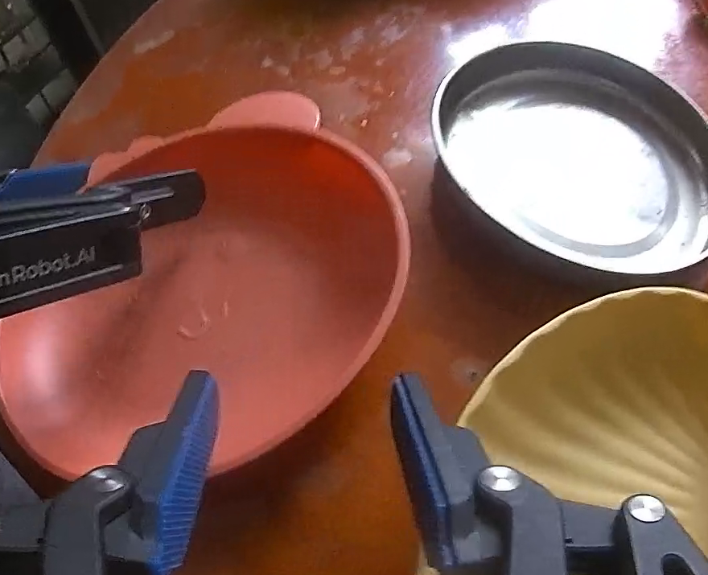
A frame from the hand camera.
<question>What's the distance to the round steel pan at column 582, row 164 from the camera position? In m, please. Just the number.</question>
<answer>0.200</answer>
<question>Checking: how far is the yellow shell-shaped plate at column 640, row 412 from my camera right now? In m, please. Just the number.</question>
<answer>0.140</answer>
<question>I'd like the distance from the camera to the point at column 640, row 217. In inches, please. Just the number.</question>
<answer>7.2</answer>
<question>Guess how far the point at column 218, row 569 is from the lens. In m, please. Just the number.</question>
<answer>0.135</answer>
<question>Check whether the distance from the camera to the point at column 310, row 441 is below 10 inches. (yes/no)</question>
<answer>yes</answer>
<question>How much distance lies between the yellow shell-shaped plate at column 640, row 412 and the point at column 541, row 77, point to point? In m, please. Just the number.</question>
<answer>0.166</answer>
